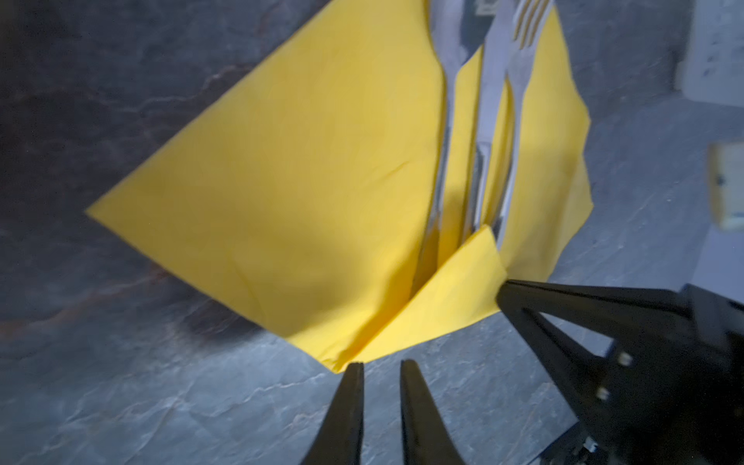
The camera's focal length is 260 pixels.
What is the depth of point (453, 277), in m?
0.135
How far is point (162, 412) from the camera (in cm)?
9.8
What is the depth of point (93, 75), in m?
0.070
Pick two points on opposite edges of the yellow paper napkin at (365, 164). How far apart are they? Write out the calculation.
True span: about 17.2 cm
Edges: (272, 55), (492, 313)
Apparent span = sqrt((492 - 272)^2 + (313 - 55)^2) = 339 px
